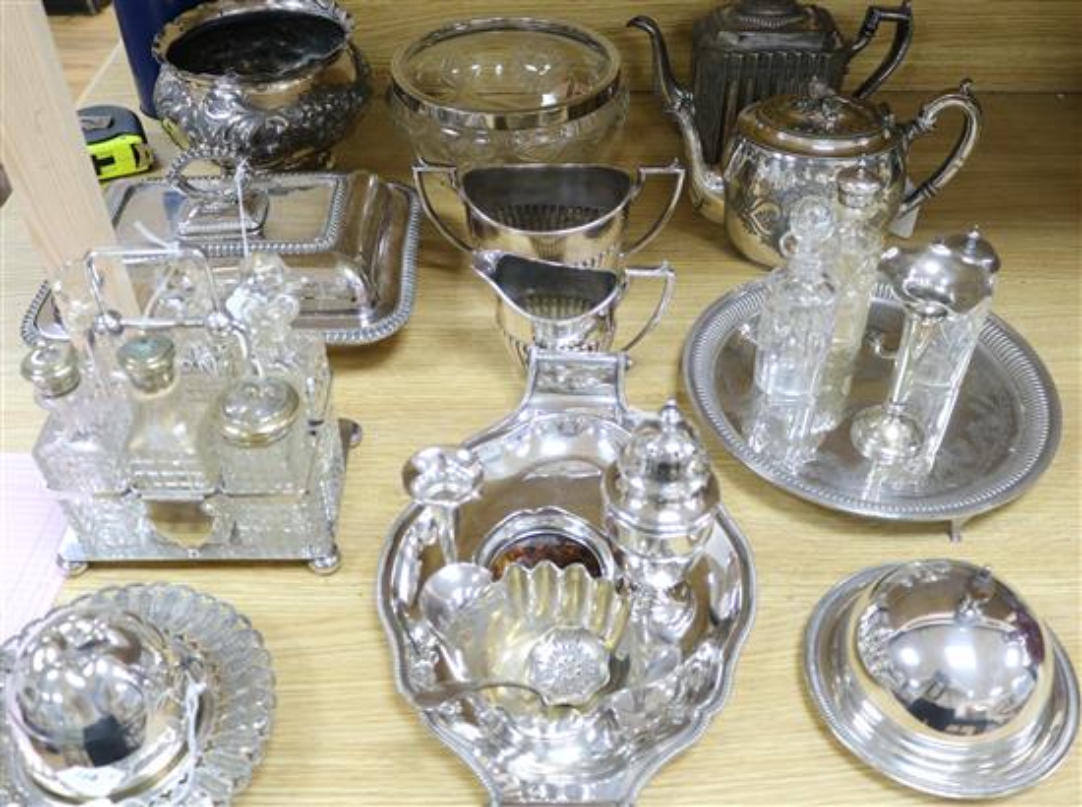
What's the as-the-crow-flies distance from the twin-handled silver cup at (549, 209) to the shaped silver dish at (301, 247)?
Just about 17.9 centimetres.

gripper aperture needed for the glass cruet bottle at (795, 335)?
4.9 centimetres, roughly.

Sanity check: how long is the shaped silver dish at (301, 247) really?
It comes to about 27.3 centimetres.

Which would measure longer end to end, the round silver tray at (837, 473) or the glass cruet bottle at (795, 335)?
bigger is the round silver tray

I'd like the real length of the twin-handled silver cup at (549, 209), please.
Around 17.8 centimetres, longest side.

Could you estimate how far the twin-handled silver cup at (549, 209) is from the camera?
About 119.2 centimetres.

